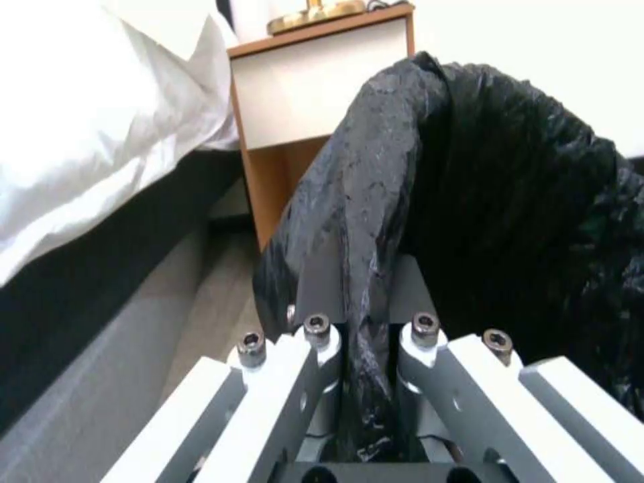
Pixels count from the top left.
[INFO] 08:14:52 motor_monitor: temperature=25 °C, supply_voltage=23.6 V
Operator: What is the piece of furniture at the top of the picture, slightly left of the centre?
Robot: It is a small nightstand with a white front panel and wood-coloured edges.
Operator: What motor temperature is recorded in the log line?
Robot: 25 °C
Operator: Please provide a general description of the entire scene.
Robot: A gripper holds the edge of a crinkled black plastic bag, which fills much of the right side of the view. Behind it stands a small nightstand with a white front and a gold-coloured base on top. White bedding on a dark bed base is visible to the left.
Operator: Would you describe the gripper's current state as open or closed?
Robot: Closed on thin material
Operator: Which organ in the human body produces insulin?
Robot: The pancreas
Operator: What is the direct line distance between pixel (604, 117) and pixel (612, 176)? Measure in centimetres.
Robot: 99.5 cm
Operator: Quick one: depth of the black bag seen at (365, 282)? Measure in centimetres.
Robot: 9.9 cm
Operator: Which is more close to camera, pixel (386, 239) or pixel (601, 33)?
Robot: Pixel (386, 239)
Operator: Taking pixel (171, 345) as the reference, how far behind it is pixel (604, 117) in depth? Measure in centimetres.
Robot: 21.7 cm
